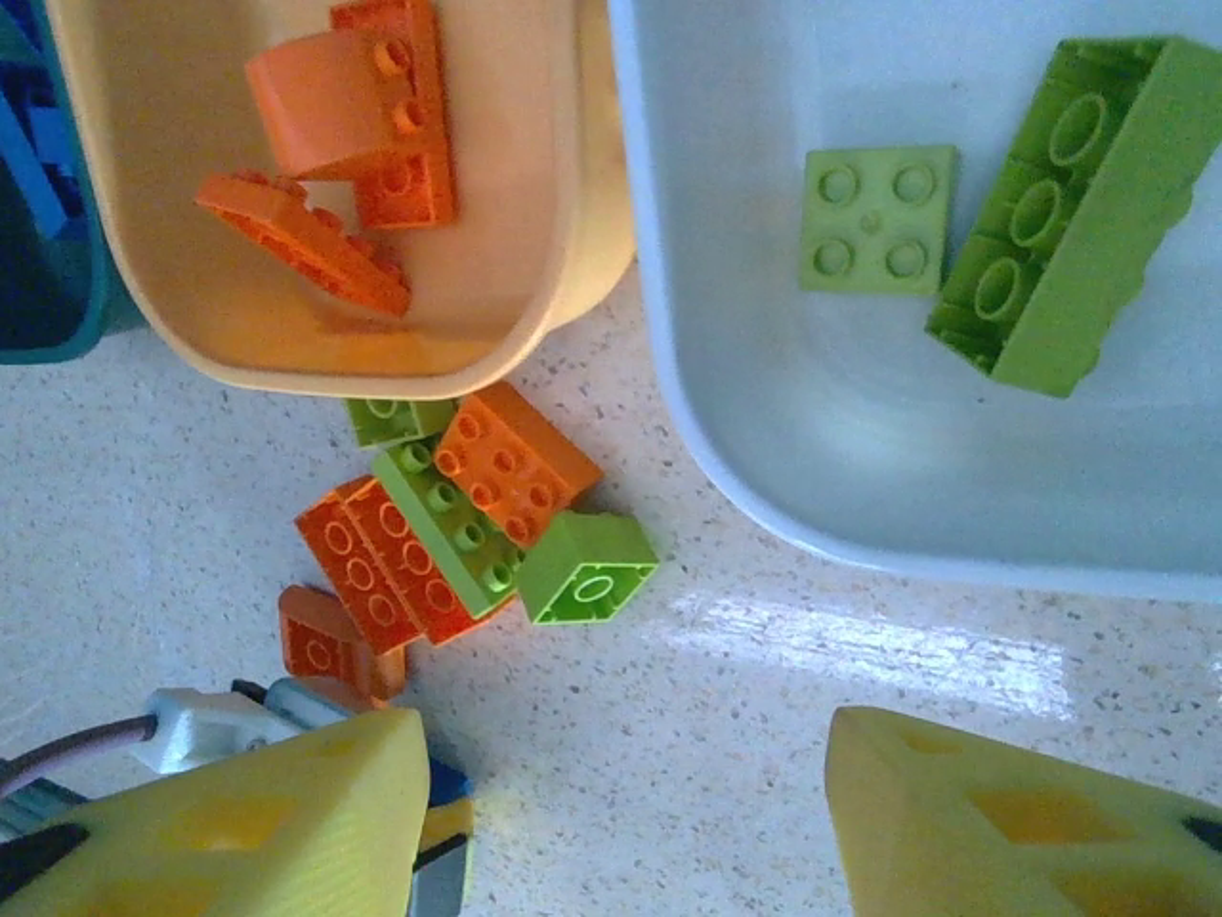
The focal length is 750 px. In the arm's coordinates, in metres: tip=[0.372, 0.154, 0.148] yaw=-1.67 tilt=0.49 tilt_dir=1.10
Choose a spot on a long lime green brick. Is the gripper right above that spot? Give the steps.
Long lime green brick: at (1117, 138)
Where the gripper would land: (777, 544)
Error right in the image: about 0.052 m
Error up in the image: about 0.077 m
Image right, in the arm's axes = (cos(yaw), sin(yaw)) = (cos(-1.67), sin(-1.67)) = (-0.099, -0.995)
Image up, in the arm's axes = (-sin(yaw), cos(yaw)) = (0.995, -0.099)
Move = error right * image right + error up * image up = 0.052 * (-0.099, -0.995) + 0.077 * (0.995, -0.099) = (0.071, -0.059) m
Target = tip + move = (0.372, 0.154) + (0.071, -0.059) = (0.443, 0.095) m
Length of the move = sqrt(0.071^2 + (-0.059)^2) = 0.092 m
Lined up (within 0.02 m)? 0.092 >= 0.02, so no
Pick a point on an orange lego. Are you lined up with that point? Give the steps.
Orange lego: at (503, 453)
Where the gripper would land: (777, 544)
Error right in the image: about -0.099 m
Error up in the image: about -0.003 m
Image right, in the arm's axes = (cos(yaw), sin(yaw)) = (cos(-1.67), sin(-1.67)) = (-0.099, -0.995)
Image up, in the arm's axes = (-sin(yaw), cos(yaw)) = (0.995, -0.099)
Move = error right * image right + error up * image up = -0.099 * (-0.099, -0.995) + (-0.003) * (0.995, -0.099) = (0.007, 0.099) m
Target = tip + move = (0.372, 0.154) + (0.007, 0.099) = (0.379, 0.253) m
Length of the move = sqrt(0.007^2 + 0.099^2) = 0.099 m
Lined up (within 0.02 m)? 0.099 >= 0.02, so no
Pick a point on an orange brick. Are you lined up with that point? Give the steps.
Orange brick: at (319, 640)
Where the gripper would land: (777, 544)
Error right in the image: about -0.199 m
Error up in the image: about -0.096 m
Image right, in the arm's axes = (cos(yaw), sin(yaw)) = (cos(-1.67), sin(-1.67)) = (-0.099, -0.995)
Image up, in the arm's axes = (-sin(yaw), cos(yaw)) = (0.995, -0.099)
Move = error right * image right + error up * image up = -0.199 * (-0.099, -0.995) + (-0.096) * (0.995, -0.099) = (-0.076, 0.208) m
Target = tip + move = (0.372, 0.154) + (-0.076, 0.208) = (0.296, 0.362) m
Length of the move = sqrt((-0.076)^2 + 0.208^2) = 0.221 m
Lined up (within 0.02 m)? 0.221 >= 0.02, so no
